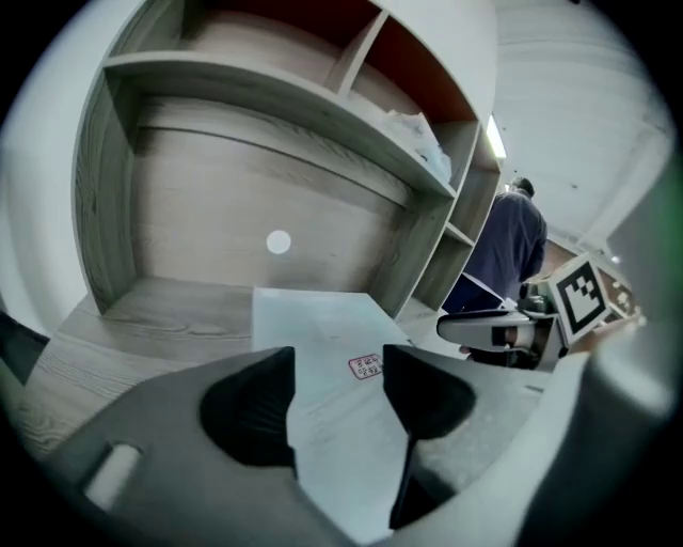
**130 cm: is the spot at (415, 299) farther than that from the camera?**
No.

